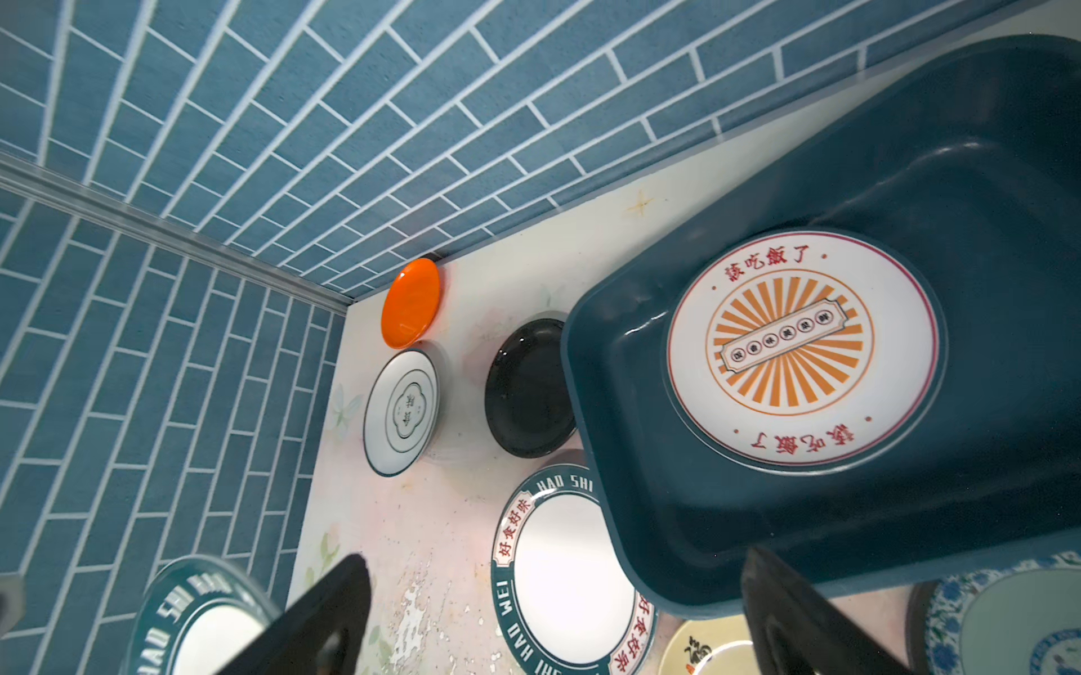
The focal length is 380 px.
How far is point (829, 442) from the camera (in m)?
0.26
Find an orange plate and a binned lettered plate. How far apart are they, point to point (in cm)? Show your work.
Orange plate: at (411, 305), depth ≈ 65.5 cm
Binned lettered plate: at (808, 336), depth ≈ 28.8 cm
Offset in the image plane ≈ 43.9 cm
Depth offset = 65.5 − 28.8 = 36.7 cm
Total distance = √(offset in the image plane² + depth offset²) = √(43.9² + 36.7²) = 57.2 cm
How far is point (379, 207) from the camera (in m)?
0.57
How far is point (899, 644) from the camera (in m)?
0.23
